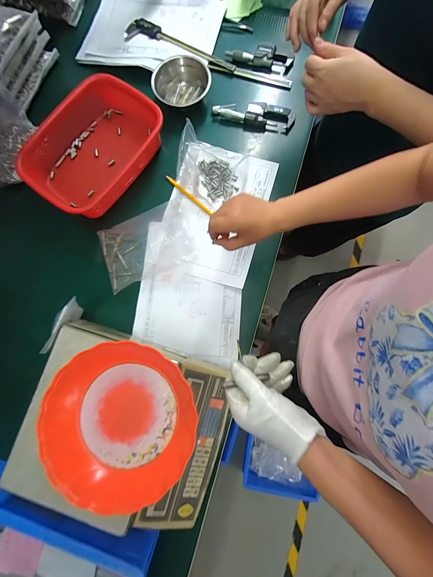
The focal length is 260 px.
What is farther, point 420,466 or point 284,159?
point 284,159

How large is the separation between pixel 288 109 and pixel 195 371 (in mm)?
582

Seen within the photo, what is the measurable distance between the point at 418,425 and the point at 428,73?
0.406 metres

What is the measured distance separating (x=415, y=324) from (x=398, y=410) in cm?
7.0

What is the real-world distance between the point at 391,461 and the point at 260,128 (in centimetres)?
61.6

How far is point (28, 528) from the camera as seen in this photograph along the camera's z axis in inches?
14.75

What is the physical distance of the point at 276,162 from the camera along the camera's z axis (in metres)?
0.576

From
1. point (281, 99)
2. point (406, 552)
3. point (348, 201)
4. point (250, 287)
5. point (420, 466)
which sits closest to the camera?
point (420, 466)

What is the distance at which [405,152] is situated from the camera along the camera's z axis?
12.47 inches

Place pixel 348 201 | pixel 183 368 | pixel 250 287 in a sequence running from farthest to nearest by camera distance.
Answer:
pixel 250 287, pixel 183 368, pixel 348 201

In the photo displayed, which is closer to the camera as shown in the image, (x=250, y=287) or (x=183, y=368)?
(x=183, y=368)

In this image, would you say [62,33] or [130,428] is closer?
[130,428]

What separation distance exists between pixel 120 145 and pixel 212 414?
579 millimetres

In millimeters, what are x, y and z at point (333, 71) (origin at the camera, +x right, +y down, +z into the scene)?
(161, -298, 359)

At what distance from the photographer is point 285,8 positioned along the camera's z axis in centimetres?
63.0

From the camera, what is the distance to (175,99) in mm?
574

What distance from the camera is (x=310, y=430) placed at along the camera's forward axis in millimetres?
253

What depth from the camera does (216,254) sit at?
543 mm

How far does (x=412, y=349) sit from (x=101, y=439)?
16.10 inches

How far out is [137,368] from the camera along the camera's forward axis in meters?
0.405

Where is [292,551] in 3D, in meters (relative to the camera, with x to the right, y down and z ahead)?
(0.309, 1.064, 1.057)

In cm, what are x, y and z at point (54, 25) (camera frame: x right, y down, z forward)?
(-36.3, -58.9, 58.4)

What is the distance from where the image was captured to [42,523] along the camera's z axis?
38.5 cm
